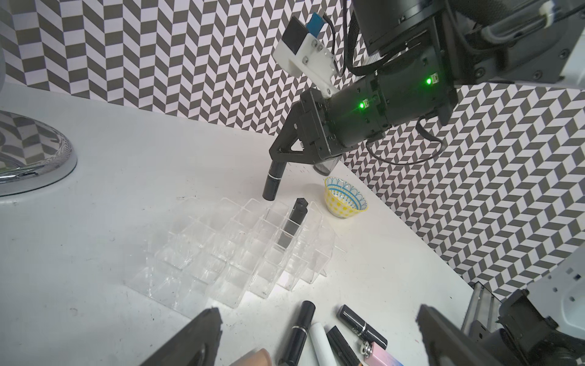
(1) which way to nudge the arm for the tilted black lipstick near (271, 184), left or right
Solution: left
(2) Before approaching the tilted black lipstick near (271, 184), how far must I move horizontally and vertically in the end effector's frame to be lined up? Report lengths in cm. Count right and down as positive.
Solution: (-6.0, 3.8)
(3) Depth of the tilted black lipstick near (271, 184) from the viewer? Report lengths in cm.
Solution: 31.3
